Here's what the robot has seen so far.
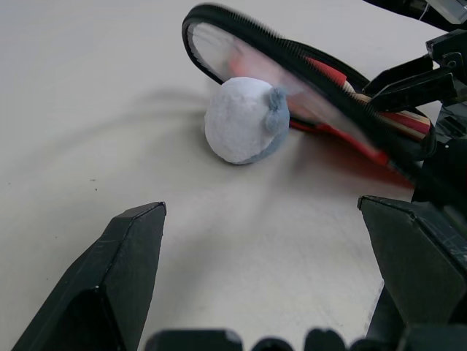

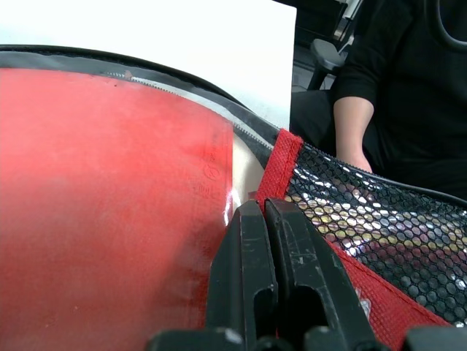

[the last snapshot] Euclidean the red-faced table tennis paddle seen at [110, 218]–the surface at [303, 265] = 0.066 m
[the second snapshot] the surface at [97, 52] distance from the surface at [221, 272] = 0.142 m
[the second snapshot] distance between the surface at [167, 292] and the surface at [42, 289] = 0.035 m
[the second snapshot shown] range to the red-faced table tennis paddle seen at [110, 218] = 0.097 m
